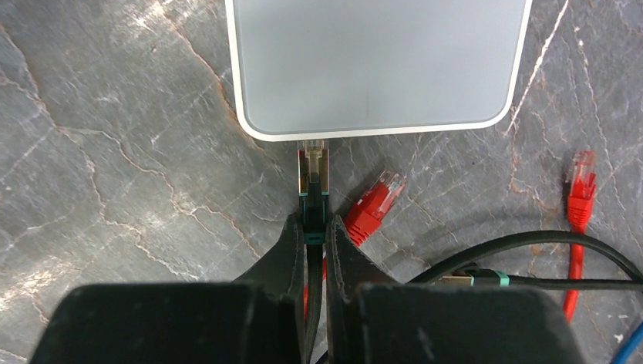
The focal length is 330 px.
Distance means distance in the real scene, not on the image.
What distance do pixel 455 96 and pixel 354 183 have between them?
2.22 inches

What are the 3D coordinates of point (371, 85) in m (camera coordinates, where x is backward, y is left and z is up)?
(-0.115, -0.017, 0.033)

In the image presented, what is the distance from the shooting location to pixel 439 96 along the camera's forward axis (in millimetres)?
119

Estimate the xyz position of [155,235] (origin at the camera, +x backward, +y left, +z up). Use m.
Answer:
(-0.143, 0.072, -0.023)

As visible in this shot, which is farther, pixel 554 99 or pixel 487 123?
pixel 554 99

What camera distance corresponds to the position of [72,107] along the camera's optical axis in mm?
118

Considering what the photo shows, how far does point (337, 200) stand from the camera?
0.154 meters

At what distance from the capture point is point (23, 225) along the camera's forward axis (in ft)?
0.426

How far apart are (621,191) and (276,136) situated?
20.2 centimetres

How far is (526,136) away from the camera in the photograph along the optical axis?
0.162 metres

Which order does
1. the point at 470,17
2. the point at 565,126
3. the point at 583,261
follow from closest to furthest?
the point at 470,17 < the point at 565,126 < the point at 583,261

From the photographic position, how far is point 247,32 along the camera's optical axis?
0.341ft

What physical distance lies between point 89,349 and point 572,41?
0.194 meters

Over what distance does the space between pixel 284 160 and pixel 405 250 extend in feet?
0.265

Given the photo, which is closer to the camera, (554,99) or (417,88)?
(417,88)

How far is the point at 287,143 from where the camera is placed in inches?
5.48

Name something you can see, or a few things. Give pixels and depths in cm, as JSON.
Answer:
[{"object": "box", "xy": [374, 66], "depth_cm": 11.2}, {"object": "loose red plug", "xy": [374, 203], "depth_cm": 15.0}]

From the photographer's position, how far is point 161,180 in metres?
0.134
